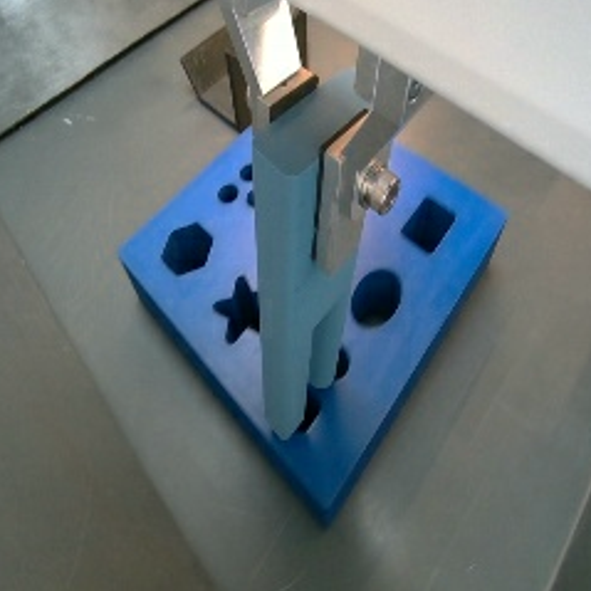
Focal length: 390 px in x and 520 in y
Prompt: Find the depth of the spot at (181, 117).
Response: That's 47.8 cm.

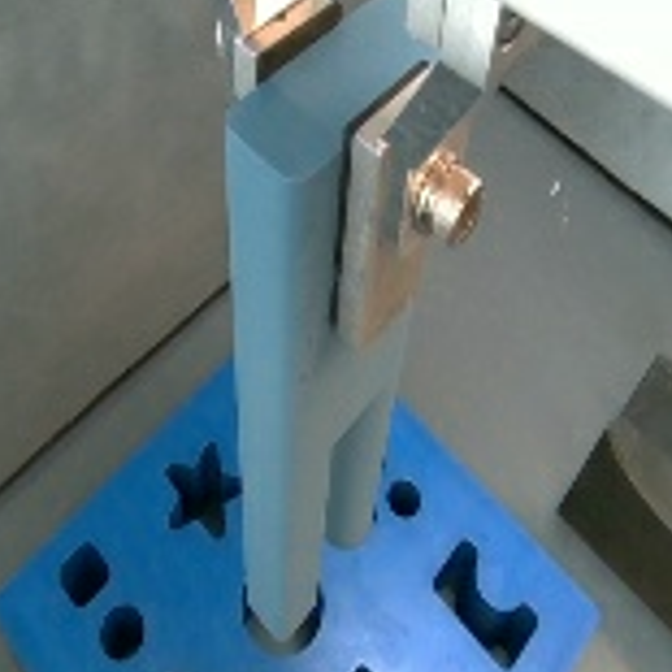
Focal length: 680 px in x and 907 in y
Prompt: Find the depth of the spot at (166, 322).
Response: That's 47.2 cm.

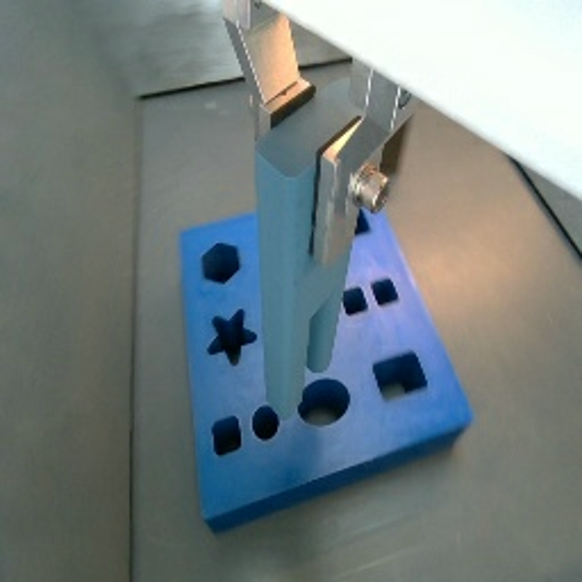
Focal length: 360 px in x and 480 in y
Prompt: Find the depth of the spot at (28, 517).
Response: That's 25.3 cm.

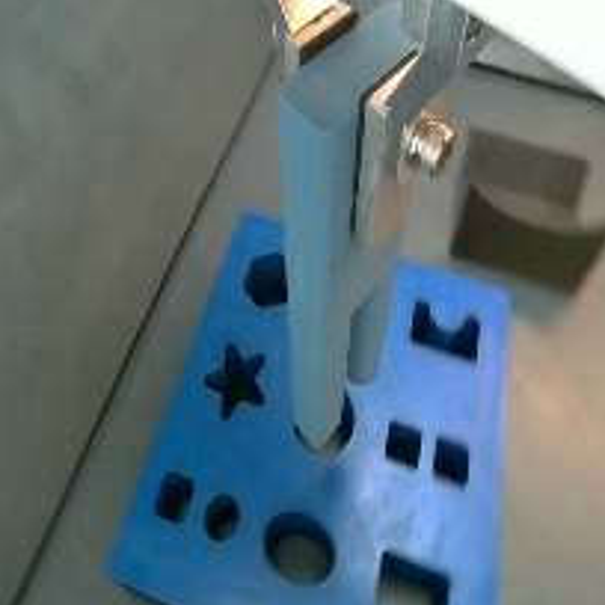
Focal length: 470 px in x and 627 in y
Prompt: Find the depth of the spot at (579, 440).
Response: That's 36.5 cm.

